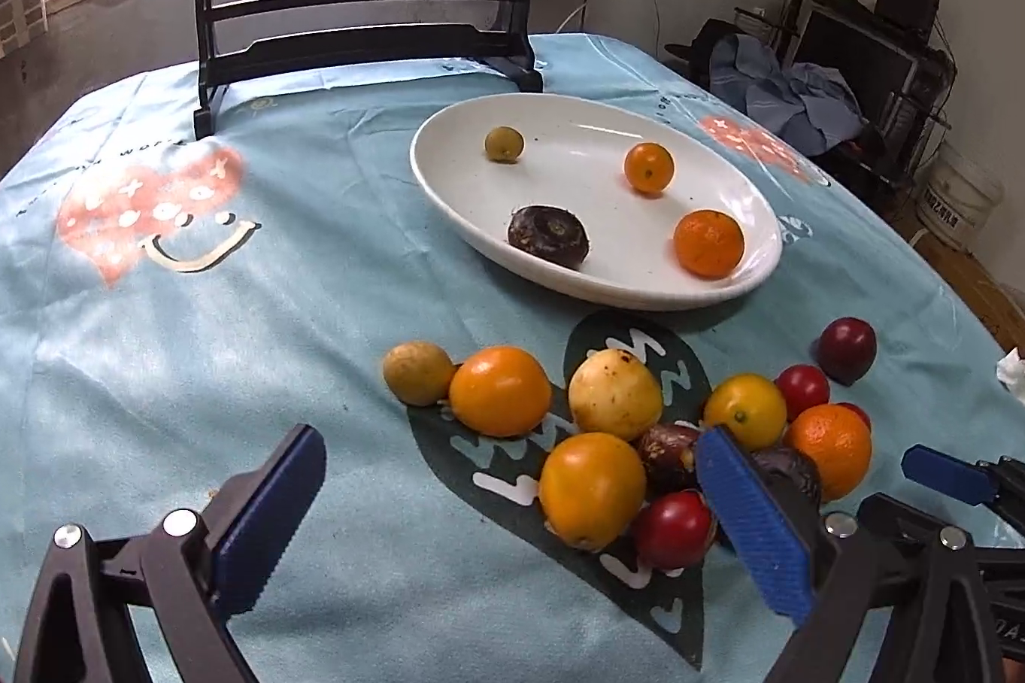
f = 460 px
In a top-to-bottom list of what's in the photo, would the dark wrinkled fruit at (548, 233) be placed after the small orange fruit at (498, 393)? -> No
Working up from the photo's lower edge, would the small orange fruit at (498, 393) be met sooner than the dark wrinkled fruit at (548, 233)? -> Yes
